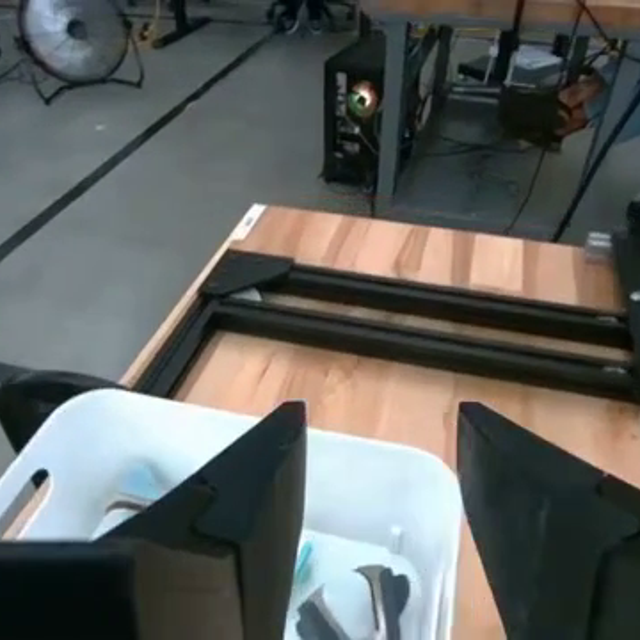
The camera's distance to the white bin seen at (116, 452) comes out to 29.9 cm.
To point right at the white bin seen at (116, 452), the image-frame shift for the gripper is down.
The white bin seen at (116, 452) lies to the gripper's left.
